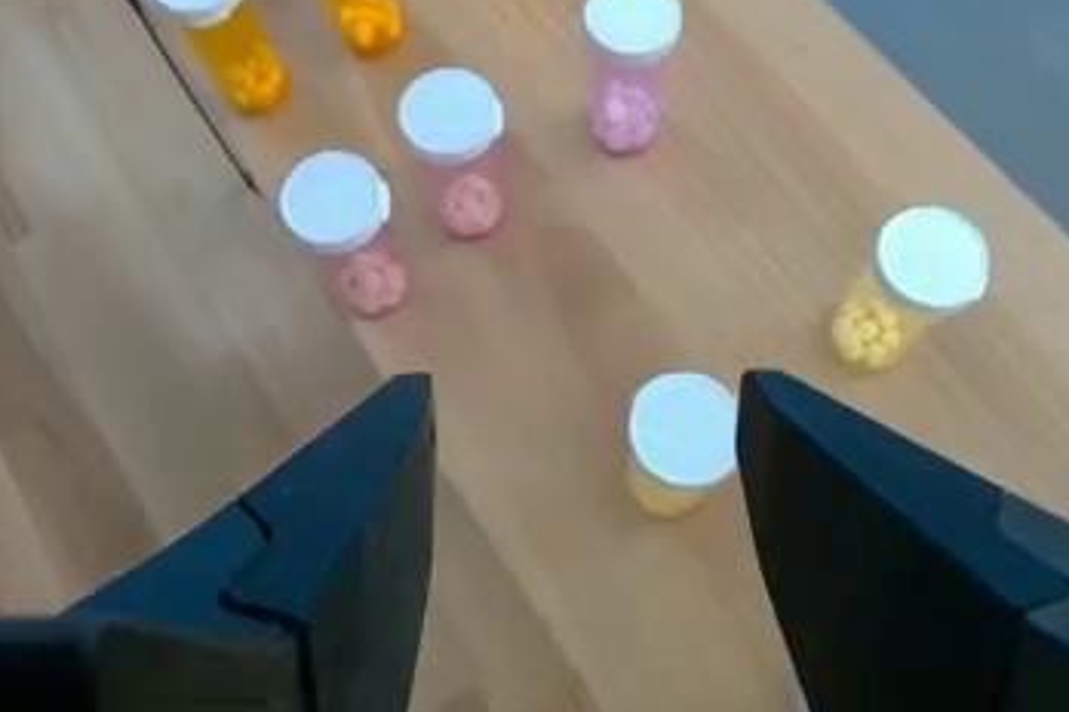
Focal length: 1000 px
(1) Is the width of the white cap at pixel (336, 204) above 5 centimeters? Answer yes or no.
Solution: no
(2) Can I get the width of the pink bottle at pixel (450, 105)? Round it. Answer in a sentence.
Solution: To fit around the pink bottle at pixel (450, 105), the fingers should spread 2 centimeters.
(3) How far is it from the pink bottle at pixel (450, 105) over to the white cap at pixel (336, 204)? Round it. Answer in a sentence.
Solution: As the crow flies, the pink bottle at pixel (450, 105) to the white cap at pixel (336, 204) is 4 centimeters.
